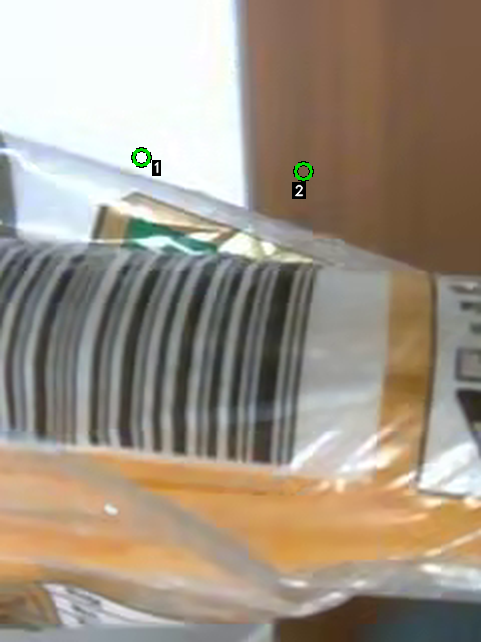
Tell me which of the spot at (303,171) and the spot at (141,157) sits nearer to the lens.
the spot at (141,157)

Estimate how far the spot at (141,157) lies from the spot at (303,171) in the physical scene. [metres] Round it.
0.18 m

